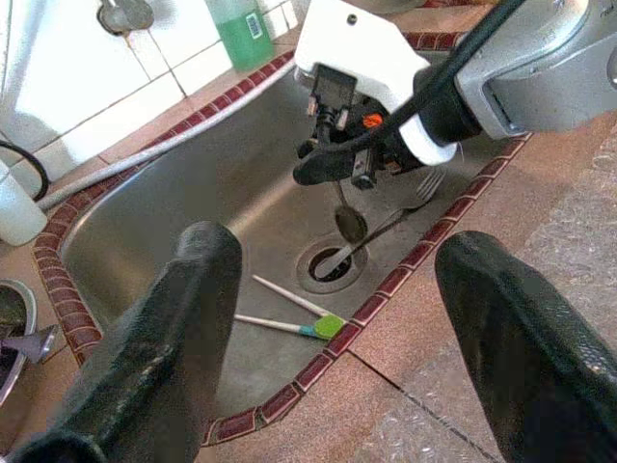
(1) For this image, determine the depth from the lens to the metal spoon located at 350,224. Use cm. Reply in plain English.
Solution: The metal spoon located at 350,224 sits about 40.1 centimetres away.
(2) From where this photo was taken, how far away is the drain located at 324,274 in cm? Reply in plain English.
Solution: Approximately 43.2 centimetres.
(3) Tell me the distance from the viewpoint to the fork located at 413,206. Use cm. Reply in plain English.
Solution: Close to 45.7 centimetres.
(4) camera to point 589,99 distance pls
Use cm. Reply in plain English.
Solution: Somewhere near 16.4 centimetres.
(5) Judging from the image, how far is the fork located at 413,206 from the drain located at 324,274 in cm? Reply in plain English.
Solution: 13.3 centimetres or so.
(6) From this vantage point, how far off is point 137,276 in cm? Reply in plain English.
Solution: Roughly 41.2 centimetres from the viewpoint.
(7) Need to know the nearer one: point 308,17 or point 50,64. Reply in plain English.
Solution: Point 308,17.
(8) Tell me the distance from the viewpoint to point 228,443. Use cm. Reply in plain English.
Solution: Around 16.4 centimetres.
